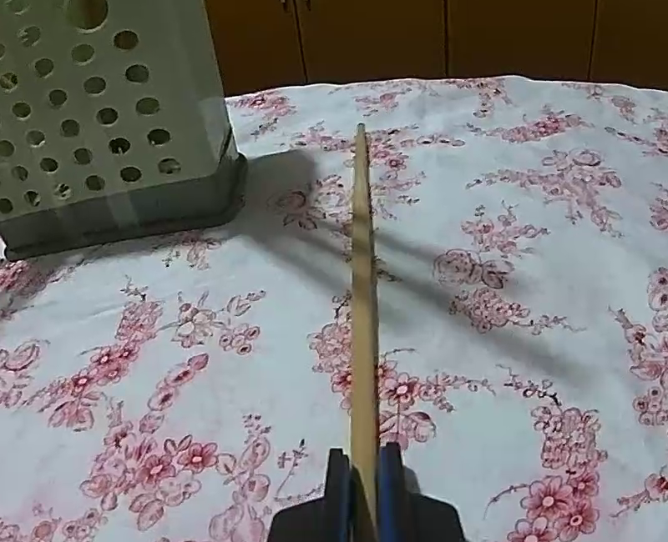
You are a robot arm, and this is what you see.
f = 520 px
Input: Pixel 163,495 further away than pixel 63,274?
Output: No.
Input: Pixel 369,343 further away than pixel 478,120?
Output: No.
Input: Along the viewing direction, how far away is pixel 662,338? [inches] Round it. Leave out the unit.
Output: 6
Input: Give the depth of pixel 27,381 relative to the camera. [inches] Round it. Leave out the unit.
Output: 7
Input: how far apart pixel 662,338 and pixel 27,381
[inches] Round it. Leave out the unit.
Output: 9
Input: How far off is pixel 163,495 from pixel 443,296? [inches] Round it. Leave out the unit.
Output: 4
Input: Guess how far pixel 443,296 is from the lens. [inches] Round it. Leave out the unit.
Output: 7
